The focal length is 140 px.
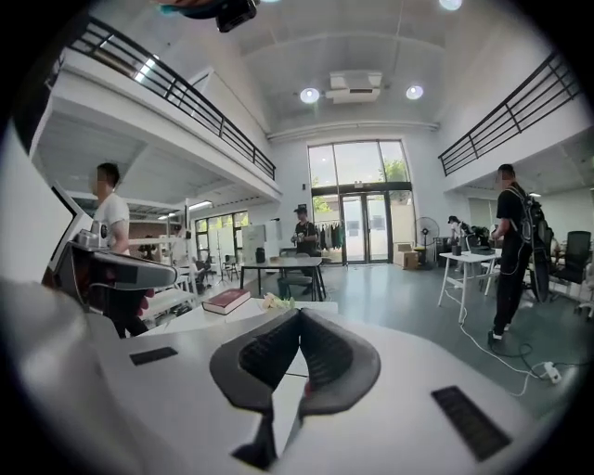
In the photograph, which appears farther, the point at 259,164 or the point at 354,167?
the point at 354,167

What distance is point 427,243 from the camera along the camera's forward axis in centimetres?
332.6

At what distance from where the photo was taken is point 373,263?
14.493ft

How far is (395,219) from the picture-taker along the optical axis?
163.34 inches

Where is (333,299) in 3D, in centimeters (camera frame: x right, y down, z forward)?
(57.0, 105.6, 233.9)

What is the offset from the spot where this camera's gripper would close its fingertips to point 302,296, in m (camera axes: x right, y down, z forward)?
(0.021, 0.998, 2.376)

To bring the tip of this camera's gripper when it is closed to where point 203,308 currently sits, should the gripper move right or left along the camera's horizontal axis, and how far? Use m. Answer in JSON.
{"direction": "left", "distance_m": 0.502}

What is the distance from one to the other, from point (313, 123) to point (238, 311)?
224.11 inches

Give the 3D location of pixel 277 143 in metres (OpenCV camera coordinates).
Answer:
(-0.904, -3.727, 4.789)

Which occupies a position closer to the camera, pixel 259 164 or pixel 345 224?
pixel 259 164

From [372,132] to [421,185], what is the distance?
8.102 ft

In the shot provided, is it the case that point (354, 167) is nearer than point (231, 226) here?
Yes

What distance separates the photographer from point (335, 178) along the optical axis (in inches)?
180.17

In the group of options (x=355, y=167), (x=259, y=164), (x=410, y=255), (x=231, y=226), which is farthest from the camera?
(x=231, y=226)

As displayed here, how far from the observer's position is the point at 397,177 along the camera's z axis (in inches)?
159.09

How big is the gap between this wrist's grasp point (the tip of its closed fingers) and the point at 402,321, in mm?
2110

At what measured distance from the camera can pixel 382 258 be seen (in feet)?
14.30

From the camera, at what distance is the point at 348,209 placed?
4577mm

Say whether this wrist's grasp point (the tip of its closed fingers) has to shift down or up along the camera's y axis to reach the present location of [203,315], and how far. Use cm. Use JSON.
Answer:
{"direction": "down", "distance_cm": 31.0}

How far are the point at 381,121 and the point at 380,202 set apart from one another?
276.9cm

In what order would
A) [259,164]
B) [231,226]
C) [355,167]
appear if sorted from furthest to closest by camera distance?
[231,226] > [355,167] > [259,164]

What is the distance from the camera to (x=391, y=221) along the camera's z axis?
418.8 centimetres

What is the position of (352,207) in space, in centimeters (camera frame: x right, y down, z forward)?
(172.3, -108.8, 454.6)

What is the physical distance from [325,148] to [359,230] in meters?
3.23

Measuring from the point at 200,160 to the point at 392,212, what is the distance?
522.2 centimetres

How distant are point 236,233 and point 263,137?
3727 millimetres

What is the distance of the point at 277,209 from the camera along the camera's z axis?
15.898 ft
